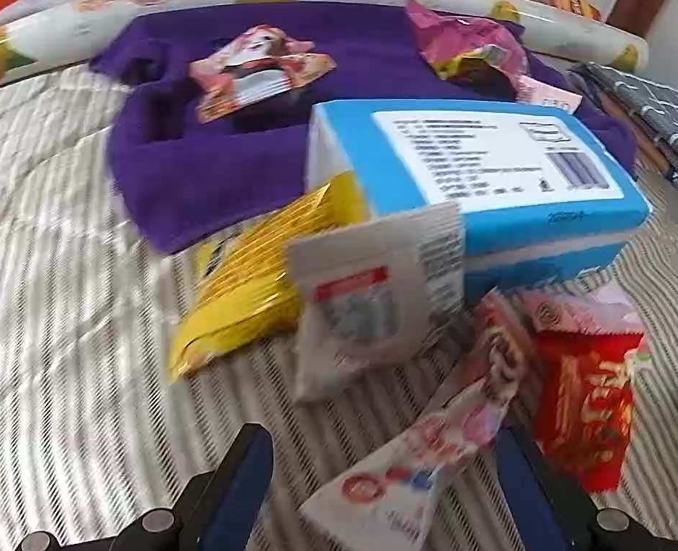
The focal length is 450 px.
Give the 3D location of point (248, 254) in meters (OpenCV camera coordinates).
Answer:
(-0.030, -0.007, 0.145)

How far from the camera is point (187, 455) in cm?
14.2

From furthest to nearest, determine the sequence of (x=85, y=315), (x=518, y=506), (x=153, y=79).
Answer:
(x=153, y=79)
(x=85, y=315)
(x=518, y=506)

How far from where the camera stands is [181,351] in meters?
0.150

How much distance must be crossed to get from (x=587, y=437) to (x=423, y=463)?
68 millimetres

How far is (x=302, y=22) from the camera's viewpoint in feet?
1.096

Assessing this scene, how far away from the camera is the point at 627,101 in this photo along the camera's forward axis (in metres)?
0.358

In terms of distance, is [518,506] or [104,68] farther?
[104,68]

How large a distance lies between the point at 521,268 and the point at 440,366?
5.7cm

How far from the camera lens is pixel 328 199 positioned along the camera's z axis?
137mm

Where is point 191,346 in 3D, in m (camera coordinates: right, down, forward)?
(-0.051, 0.024, 0.148)

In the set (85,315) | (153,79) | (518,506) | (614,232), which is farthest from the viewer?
(153,79)

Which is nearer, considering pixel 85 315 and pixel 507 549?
pixel 507 549

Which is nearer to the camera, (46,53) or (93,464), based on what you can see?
(93,464)

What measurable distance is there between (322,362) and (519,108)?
0.174 m

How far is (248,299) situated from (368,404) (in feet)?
0.203

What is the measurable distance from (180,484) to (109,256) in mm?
113

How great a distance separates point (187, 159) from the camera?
0.610 feet

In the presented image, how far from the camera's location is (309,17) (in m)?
0.335

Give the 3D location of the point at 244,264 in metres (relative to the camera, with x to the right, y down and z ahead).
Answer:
(-0.031, -0.004, 0.145)

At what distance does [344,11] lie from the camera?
1.128ft

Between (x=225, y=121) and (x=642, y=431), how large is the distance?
270 mm

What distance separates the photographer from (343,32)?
1.143 ft
